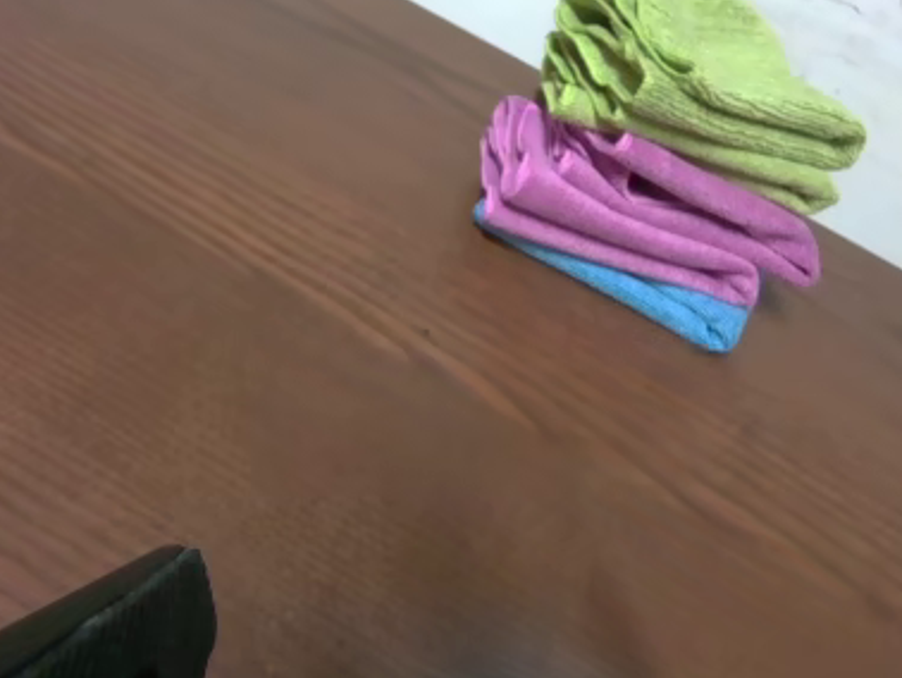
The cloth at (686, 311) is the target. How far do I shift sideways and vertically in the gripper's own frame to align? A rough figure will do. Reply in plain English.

It's 7 cm right and 11 cm down in the gripper's frame.

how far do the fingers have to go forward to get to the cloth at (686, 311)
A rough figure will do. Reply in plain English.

The cloth at (686, 311): 30 cm.

